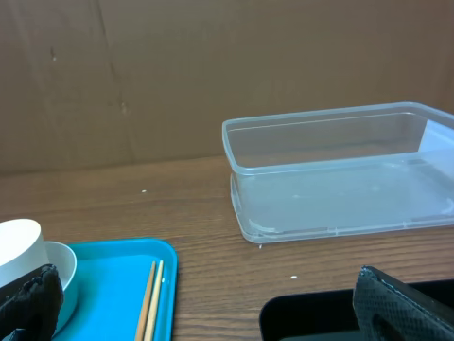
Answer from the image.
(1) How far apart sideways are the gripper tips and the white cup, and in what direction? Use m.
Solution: 0.162 left
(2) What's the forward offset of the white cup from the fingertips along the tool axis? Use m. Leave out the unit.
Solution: 0.132
